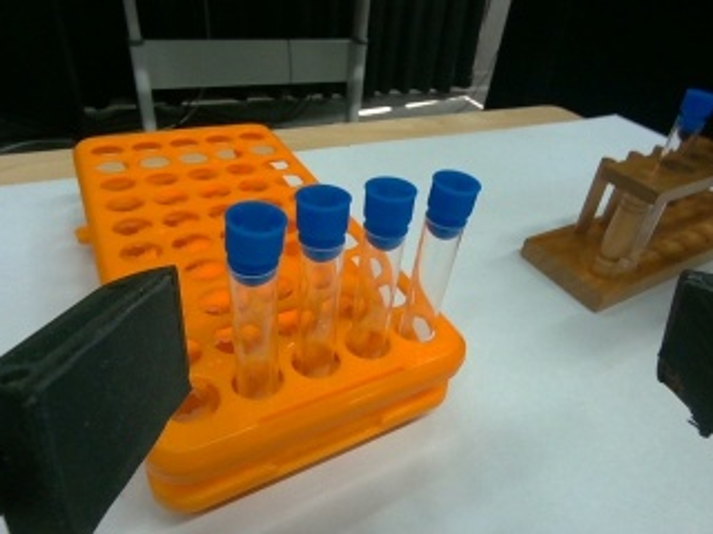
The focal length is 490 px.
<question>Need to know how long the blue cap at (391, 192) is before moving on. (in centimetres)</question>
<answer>2.3 centimetres</answer>
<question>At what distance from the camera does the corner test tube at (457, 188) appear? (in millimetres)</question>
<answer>159 millimetres</answer>
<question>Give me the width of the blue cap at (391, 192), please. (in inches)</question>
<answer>0.6 inches</answer>
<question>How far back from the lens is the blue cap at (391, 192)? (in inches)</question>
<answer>6.0 inches</answer>
